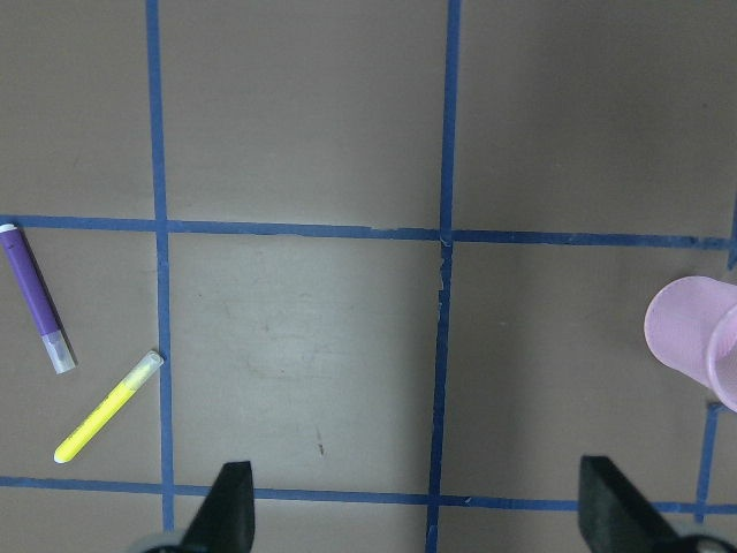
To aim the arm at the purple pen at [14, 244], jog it 31.3 centimeters to the left and 5.3 centimeters up.
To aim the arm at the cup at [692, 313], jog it 22.2 centimeters to the right and 0.5 centimeters up.
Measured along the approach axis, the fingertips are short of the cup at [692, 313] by 23.6 centimeters.
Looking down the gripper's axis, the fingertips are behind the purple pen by 28.9 centimeters.
